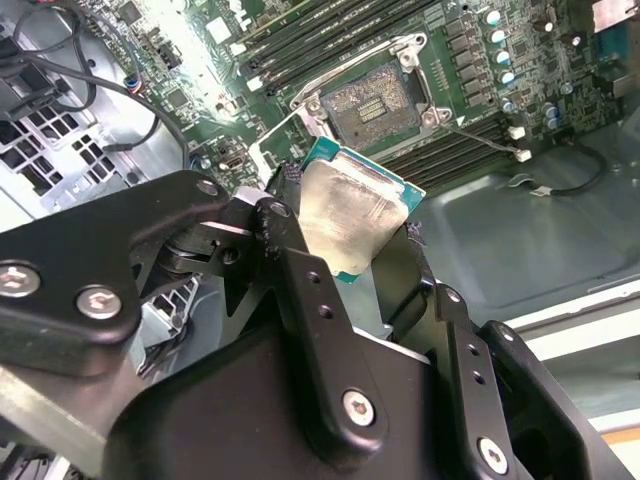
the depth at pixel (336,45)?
26.3cm
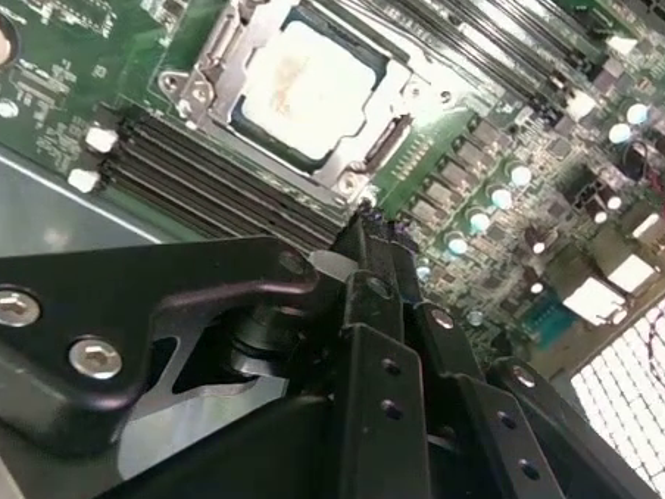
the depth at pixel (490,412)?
9.1cm
